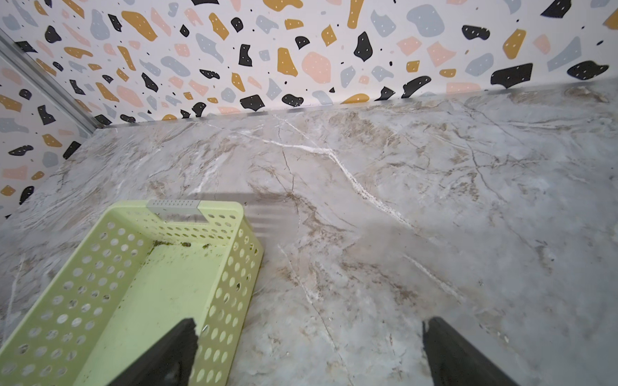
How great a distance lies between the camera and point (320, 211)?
1.086 feet

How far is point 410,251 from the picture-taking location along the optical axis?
269 mm

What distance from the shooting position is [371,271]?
0.266 metres

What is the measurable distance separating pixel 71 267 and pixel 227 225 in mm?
180

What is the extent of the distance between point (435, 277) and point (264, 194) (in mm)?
255

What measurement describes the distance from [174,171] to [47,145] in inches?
17.75

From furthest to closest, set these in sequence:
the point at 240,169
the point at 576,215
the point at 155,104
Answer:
the point at 155,104
the point at 240,169
the point at 576,215

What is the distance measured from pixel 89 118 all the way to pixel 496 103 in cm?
98.0

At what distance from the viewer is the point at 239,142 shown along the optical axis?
47.3cm

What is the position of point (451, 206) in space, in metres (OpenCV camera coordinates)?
(0.176, 0.015, 0.288)

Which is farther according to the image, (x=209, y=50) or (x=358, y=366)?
(x=209, y=50)

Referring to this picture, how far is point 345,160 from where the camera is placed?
375 millimetres

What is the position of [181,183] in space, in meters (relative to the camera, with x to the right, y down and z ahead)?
(-0.238, -0.017, 0.445)

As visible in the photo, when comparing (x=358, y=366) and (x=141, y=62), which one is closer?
(x=358, y=366)

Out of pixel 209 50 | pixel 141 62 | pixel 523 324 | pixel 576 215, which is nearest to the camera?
pixel 523 324

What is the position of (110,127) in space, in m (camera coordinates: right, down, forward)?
(-0.580, -0.180, 0.702)

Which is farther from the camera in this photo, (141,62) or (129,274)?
(141,62)

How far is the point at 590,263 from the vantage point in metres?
0.221

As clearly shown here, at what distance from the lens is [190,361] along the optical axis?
0.089 m

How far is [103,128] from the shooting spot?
711 millimetres

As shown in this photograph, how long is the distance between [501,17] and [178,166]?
0.588 m

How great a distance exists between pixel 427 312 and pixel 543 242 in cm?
14.2

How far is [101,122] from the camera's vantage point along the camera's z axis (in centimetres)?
70.6
